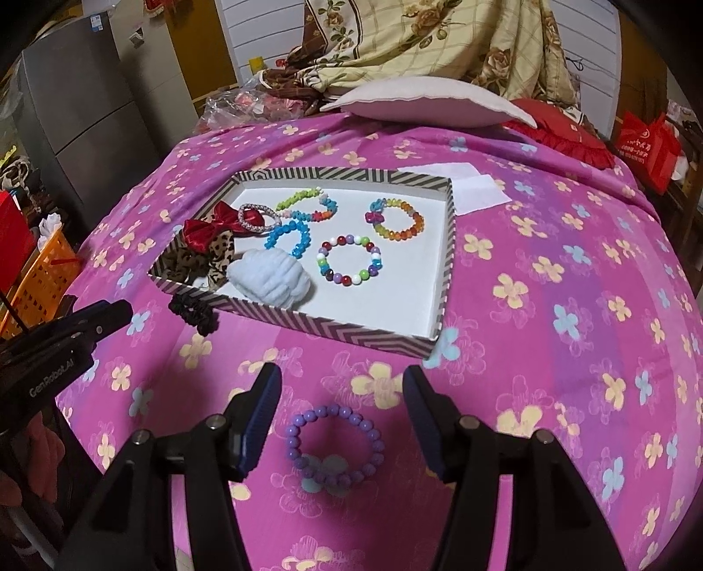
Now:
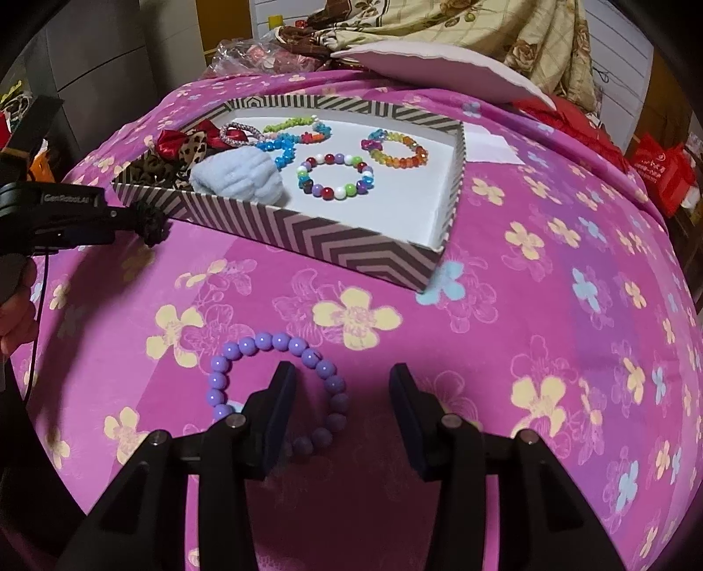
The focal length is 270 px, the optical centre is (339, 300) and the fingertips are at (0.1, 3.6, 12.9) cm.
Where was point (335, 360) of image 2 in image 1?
[372, 418]
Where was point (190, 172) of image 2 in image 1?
[227, 271]
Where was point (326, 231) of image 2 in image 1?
[354, 331]
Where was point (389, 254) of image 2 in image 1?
[400, 342]
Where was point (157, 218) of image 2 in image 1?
[206, 313]
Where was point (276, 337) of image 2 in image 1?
[329, 407]
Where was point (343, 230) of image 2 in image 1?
[366, 331]
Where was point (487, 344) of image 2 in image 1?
[477, 390]
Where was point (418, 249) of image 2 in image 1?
[420, 340]
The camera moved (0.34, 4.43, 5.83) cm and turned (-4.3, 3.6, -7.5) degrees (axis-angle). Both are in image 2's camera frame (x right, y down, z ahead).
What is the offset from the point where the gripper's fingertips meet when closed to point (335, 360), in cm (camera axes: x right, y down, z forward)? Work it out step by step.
In image 1: (372, 418)
Lens distortion: too large to triangulate
Depth by eye ≈ 13.3 cm
Right of the camera = (x − centre x) × depth / focal length = (335 − 339) × 13.3 / 270 = -0.2 cm
Down from the camera = (y − centre y) × depth / focal length = (360 − 300) × 13.3 / 270 = 3.0 cm
From the fingertips = (right, down, depth) − fingertips = (-0.2, 3.0, 13.3) − (0.1, 3.6, 12.9) = (-0.3, -0.6, 0.4) cm
Between the fingers? maybe
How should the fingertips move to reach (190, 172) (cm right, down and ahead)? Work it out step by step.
In image 1: (227, 271)
Lens distortion: too large to triangulate
Depth by eye ≈ 18.2 cm
Right of the camera ≈ -12.4 cm
Down from the camera ≈ -10.7 cm
From the fingertips = (right, down, depth) − fingertips = (-12.4, -10.7, 18.2) − (0.1, 3.6, 12.9) = (-12.5, -14.3, 5.3) cm
Between the fingers? no
